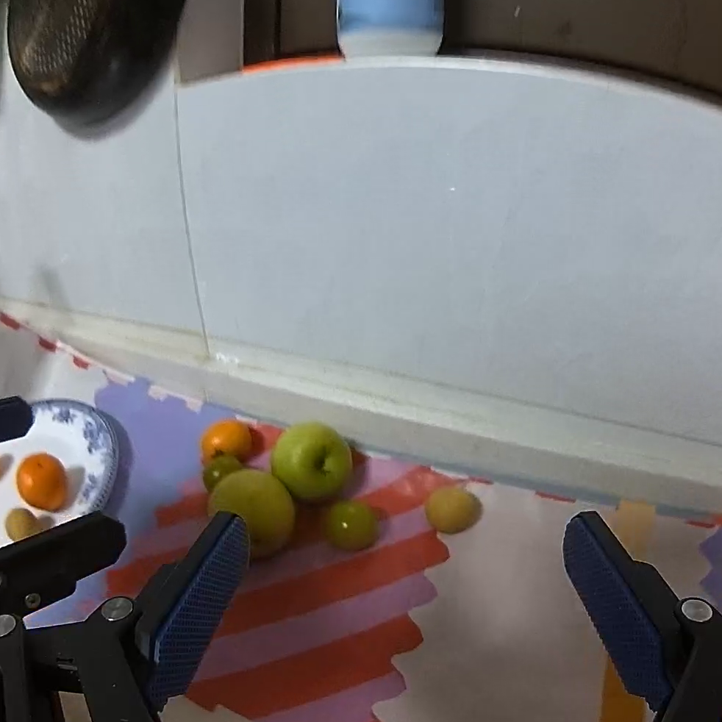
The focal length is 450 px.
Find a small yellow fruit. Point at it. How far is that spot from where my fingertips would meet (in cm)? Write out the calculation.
Where the fingertips would meet: pixel (410, 512), depth ≈ 12.9 cm
Small yellow fruit: pixel (451, 510), depth ≈ 25.0 cm
Forward = object depth - fingertip depth = 25.0 - 12.9 = 12.1 cm
Right of the fingertips ≈ 2.4 cm
Down from the fingertips ≈ 3.3 cm
Distance = √(forward² + right² + down²) = √(12.1² + 2.4² + 3.3²) = 12.8 cm
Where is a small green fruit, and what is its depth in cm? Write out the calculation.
Position in the image: (348, 526)
Edge pixels: (323, 526), (378, 526)
Apparent size = 378 - 323 = 55 px
True size ≈ 3.0 cm
Depth = focal length × true size / apparent size = 450 × 3.0 / 55 = 24.5 cm
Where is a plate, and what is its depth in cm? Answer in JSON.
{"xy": [70, 431], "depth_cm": 30.1}
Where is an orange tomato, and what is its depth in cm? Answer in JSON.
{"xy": [42, 473], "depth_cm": 22.8}
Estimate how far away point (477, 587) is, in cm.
22.9
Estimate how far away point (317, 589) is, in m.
0.23
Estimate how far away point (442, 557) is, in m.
0.24
